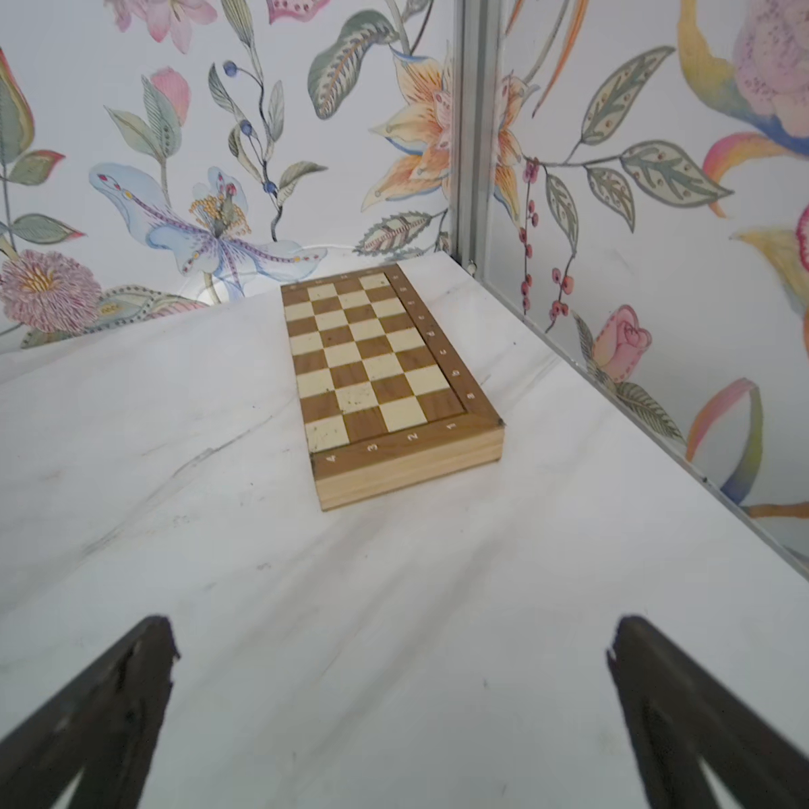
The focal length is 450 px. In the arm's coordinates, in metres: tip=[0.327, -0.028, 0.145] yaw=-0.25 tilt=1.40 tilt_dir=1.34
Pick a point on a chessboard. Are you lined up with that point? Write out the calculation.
Chessboard: at (373, 365)
Where the gripper would land if it went straight down: below the picture
Gap right in the picture ≈ -0.024 m
Gap up in the picture ≈ 0.243 m
Picture right, in the arm's axes = (cos(yaw), sin(yaw)) = (cos(-0.25), sin(-0.25)) = (0.969, -0.247)
Picture up, in the arm's axes = (-sin(yaw), cos(yaw)) = (0.247, 0.969)
Move = gap right × picture right + gap up × picture up = -0.024 × (0.969, -0.247) + 0.243 × (0.247, 0.969) = (0.037, 0.241) m
New position = tip + move = (0.327, -0.028) + (0.037, 0.241) = (0.364, 0.213) m
Distance to move = √(0.037² + 0.241²) = 0.244 m
Lined up (within 0.02 m)? 0.244 ≥ 0.02, so no
